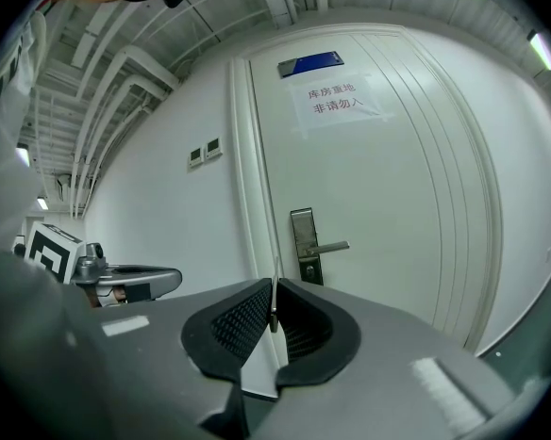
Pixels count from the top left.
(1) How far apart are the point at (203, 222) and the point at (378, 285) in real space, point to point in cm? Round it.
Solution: 69
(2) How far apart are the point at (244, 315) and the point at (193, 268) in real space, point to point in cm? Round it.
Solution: 66
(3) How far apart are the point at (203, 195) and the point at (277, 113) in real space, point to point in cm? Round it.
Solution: 45
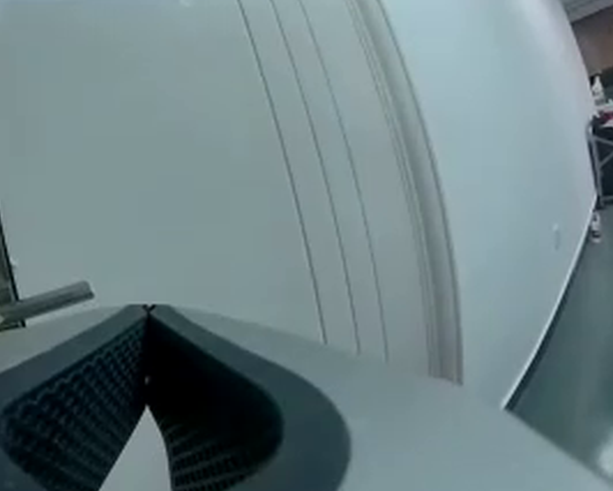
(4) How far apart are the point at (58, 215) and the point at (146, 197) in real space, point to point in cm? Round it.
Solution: 11
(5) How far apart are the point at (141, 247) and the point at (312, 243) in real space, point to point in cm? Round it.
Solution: 28
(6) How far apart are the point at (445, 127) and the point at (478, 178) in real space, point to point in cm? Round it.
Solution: 20
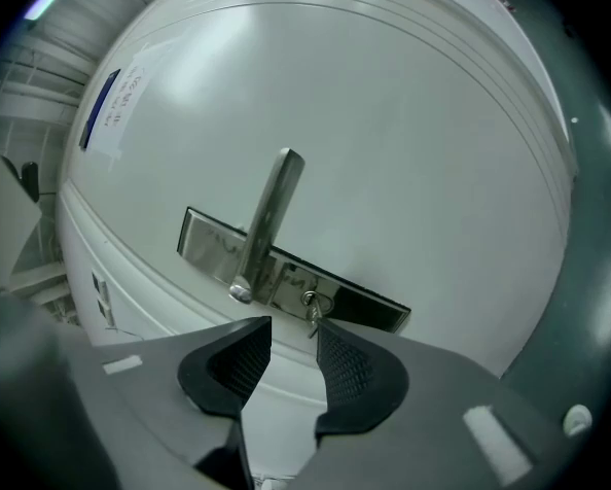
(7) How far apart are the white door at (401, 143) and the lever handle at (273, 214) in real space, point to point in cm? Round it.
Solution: 17
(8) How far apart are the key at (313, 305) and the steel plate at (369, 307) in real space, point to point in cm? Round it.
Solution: 7
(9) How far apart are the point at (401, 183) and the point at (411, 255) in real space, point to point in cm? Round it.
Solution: 9
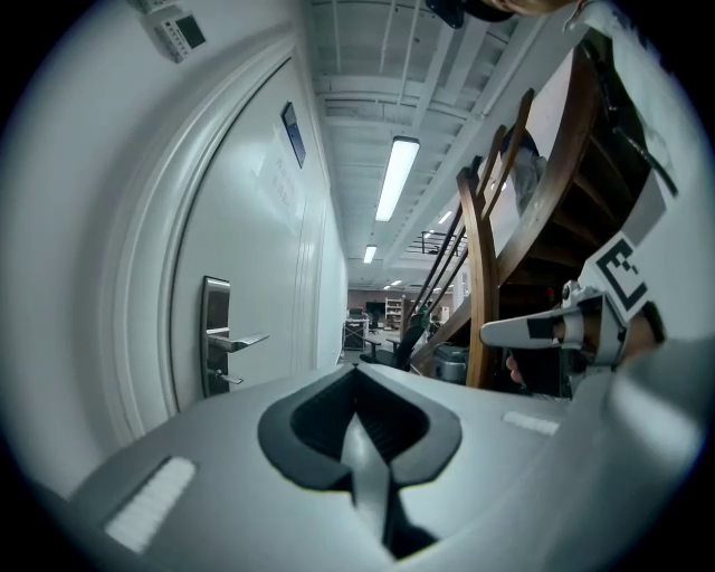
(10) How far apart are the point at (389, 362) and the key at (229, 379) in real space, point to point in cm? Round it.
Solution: 170
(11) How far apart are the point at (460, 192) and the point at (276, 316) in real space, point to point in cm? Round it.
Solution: 163
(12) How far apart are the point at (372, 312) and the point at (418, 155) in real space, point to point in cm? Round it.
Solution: 322
